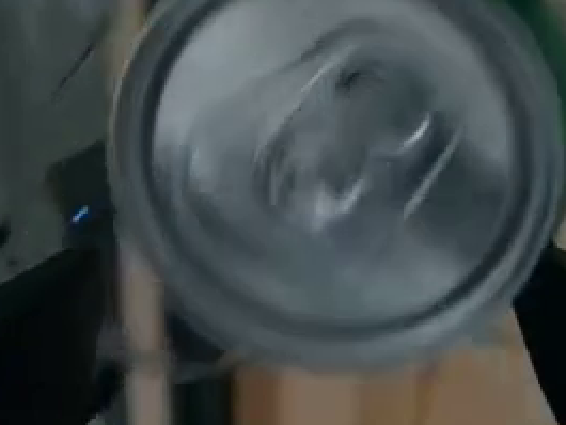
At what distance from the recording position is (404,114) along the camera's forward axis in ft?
0.227

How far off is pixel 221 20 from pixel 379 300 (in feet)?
0.112

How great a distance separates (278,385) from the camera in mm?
240

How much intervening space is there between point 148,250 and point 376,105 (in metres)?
0.031

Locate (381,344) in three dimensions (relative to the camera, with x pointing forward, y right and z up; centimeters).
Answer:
(7.9, 1.1, -1.4)

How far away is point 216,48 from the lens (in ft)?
0.231

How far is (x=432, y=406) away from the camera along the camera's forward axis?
230 millimetres

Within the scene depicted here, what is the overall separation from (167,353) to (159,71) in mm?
167

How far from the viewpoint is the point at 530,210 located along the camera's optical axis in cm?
7.1

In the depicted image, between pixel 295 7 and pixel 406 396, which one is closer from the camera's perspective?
pixel 295 7

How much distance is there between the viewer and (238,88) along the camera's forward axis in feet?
0.235

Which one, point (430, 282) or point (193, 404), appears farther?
point (193, 404)

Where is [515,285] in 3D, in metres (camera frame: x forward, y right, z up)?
(0.074, 0.024, -0.007)

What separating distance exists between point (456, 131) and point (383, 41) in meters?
0.012

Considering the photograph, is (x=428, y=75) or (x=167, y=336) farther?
(x=167, y=336)

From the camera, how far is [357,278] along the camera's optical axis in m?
0.076

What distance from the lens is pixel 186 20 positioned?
70 mm

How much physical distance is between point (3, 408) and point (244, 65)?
0.148 feet

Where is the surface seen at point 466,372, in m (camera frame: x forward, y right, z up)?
(0.223, 0.056, -0.049)

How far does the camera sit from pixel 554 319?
0.098 m
